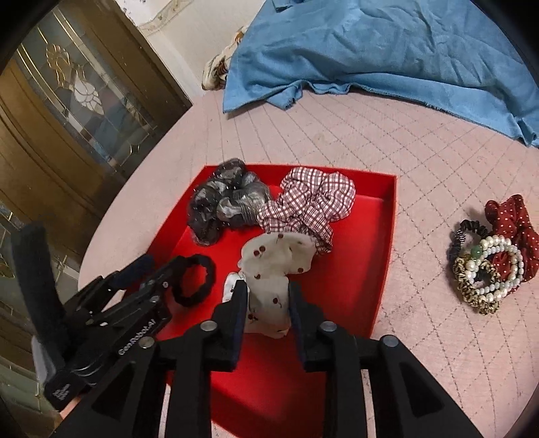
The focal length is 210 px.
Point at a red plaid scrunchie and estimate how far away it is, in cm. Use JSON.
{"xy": [310, 201], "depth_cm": 17.4}
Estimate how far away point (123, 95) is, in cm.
63.1
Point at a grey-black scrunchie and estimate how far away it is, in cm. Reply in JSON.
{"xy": [222, 201], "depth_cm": 18.6}
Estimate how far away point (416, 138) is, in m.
0.203
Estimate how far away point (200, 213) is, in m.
0.190
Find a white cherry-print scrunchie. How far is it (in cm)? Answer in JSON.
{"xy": [273, 266], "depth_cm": 12.7}
